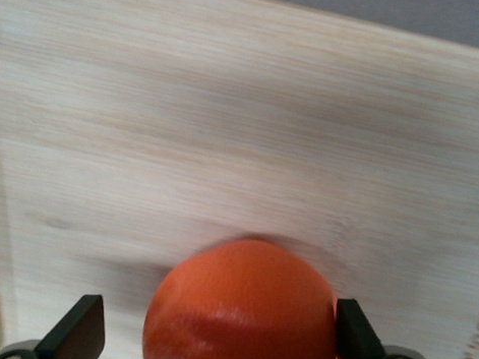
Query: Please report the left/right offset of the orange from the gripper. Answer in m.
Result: 0.008 meters to the right
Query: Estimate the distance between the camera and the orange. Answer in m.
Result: 0.127 meters
